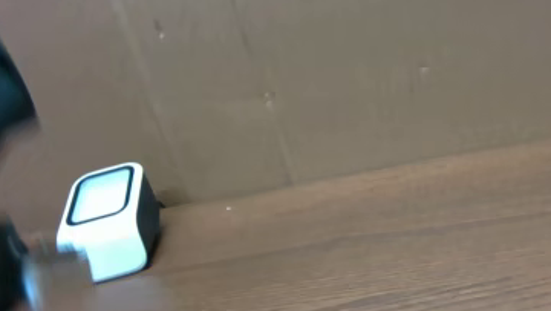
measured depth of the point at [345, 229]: 514 mm
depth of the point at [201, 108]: 653 mm
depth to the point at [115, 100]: 677 mm
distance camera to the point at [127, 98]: 672 mm
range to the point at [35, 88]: 696 mm
